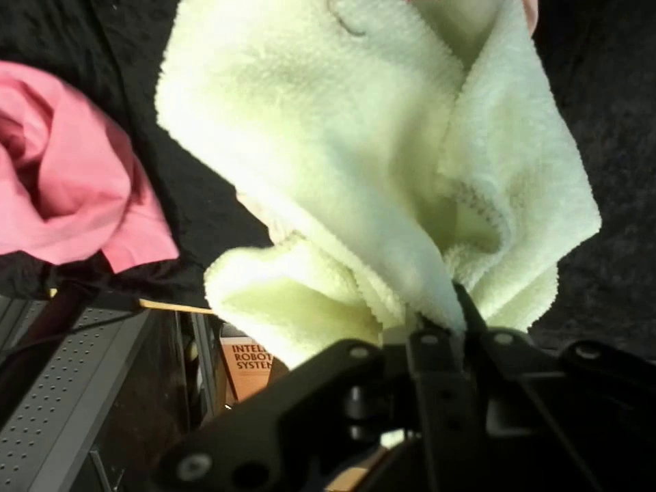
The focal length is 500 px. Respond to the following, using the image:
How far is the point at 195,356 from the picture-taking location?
1.782m

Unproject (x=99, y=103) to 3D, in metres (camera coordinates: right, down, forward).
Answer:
(-0.167, -0.105, 0.376)

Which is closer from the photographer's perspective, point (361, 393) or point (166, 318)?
point (361, 393)

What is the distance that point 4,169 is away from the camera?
34.9 cm

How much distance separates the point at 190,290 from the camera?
1.589 feet

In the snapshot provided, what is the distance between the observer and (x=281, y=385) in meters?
0.107

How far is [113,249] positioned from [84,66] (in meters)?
0.156

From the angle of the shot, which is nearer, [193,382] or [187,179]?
[187,179]

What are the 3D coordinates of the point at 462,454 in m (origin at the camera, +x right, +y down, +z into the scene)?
(0.021, 0.033, 0.078)

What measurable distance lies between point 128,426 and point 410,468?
4.504ft

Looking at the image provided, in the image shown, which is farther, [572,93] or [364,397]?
[572,93]

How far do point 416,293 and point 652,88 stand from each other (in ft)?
0.985

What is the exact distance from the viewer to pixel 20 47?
35.6cm

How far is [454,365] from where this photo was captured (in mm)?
112

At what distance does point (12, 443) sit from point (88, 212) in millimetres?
961

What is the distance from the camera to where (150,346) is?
54.61 inches

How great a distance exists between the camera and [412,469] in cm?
8.4

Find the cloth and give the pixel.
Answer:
(345, 137)
